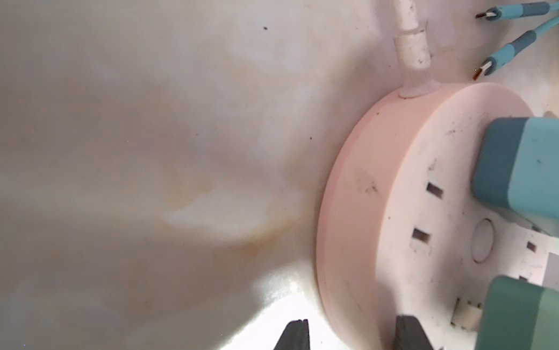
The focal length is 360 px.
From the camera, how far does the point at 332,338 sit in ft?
0.42

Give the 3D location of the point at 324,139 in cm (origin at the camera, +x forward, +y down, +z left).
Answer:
(11.3, -1.1, -1.5)

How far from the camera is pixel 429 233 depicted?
0.10 meters

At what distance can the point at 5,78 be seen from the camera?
0.08 meters

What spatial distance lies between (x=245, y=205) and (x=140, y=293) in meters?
0.03

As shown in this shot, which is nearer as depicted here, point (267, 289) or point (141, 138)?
point (141, 138)

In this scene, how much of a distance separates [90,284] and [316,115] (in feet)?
0.22

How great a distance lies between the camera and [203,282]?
0.339ft

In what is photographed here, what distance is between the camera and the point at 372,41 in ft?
0.37

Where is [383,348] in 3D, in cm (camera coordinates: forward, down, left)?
(10.1, 4.4, -3.0)

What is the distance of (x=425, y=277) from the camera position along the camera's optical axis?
103mm

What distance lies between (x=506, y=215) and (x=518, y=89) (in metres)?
0.09

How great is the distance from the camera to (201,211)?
0.10m

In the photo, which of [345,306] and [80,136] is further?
[345,306]

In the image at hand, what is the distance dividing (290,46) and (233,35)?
17 millimetres

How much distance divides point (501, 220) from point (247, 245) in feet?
0.29

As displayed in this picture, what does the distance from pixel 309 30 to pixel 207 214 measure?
0.06 metres

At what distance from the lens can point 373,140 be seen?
4.07 inches

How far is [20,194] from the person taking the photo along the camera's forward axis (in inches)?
3.29

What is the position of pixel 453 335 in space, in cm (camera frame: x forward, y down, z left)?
(11.2, 4.8, -5.6)
